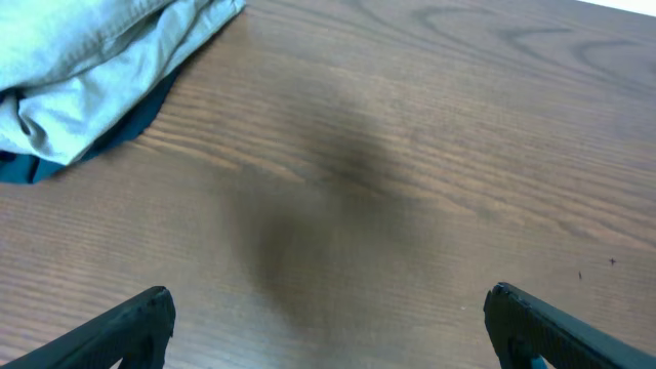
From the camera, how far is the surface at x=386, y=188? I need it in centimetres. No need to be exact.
31 centimetres.
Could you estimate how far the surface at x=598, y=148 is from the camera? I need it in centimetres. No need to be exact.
It's roughly 35 centimetres from the lens.
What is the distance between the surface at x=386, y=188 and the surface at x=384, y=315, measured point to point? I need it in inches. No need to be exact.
My estimate is 4 inches.
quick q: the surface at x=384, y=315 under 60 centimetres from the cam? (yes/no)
Yes
